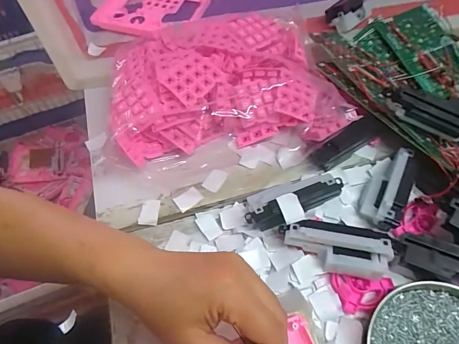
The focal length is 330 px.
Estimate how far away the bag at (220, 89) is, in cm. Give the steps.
Edge pixels: (112, 137), (350, 105)
True size ≈ 29.7 cm
Size in the image = √((350 − 112)² + (137 − 105)²) = 240 px
Distance from the camera = focal length × true size / size in the image = 330 × 29.7 / 240 = 40.8 cm
